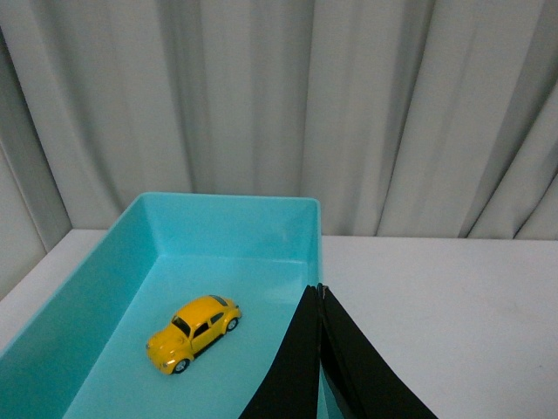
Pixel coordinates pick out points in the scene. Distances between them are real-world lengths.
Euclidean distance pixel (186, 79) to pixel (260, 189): 17.8 cm
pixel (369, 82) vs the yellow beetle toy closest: the yellow beetle toy
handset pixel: handset not visible
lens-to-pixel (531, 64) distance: 40.8 cm
